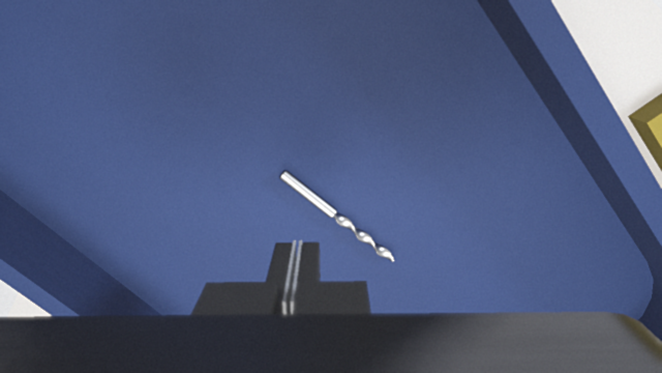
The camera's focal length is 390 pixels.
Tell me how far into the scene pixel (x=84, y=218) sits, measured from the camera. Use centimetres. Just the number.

15.0

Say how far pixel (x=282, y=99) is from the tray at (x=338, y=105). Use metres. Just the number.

0.019

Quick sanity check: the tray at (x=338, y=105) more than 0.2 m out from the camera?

No

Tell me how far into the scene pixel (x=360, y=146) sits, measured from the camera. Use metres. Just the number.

0.135

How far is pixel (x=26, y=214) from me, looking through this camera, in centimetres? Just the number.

14.7

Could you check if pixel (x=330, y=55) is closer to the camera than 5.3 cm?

No

